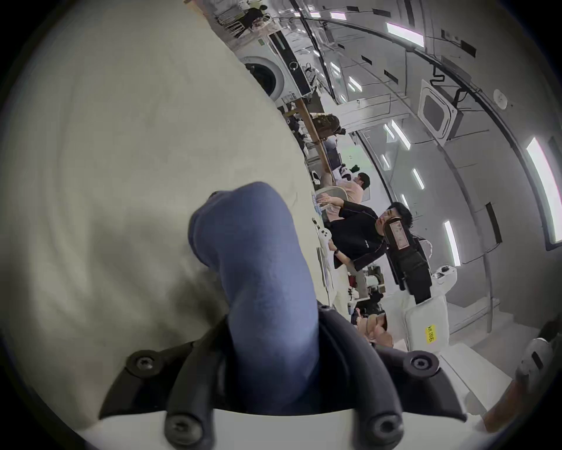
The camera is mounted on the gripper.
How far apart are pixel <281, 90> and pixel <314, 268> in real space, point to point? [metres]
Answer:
1.253 metres.
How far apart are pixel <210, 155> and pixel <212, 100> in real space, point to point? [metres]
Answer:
0.137 metres.
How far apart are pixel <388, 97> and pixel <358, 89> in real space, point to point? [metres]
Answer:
1.493 metres.
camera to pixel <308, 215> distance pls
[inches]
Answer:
26.1 inches.
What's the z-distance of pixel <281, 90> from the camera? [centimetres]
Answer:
99.3 centimetres.
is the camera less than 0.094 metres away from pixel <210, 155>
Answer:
No.
